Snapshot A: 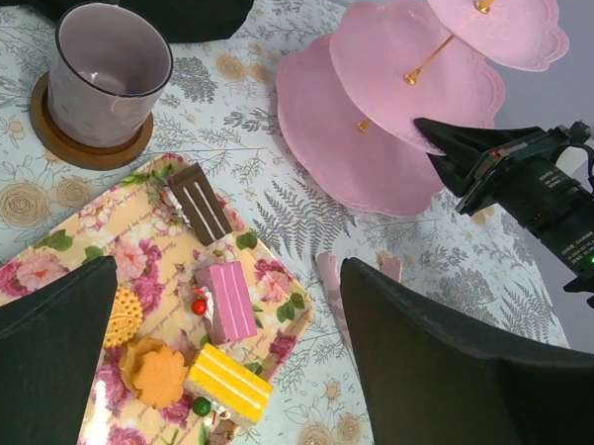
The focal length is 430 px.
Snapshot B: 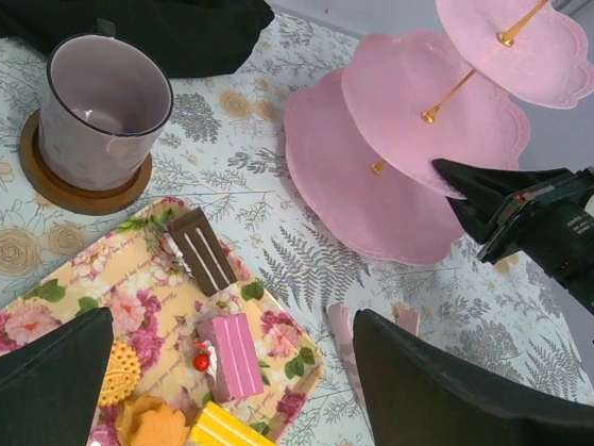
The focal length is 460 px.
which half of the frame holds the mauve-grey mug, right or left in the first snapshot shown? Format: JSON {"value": "left"}
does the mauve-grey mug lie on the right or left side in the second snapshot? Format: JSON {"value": "left"}
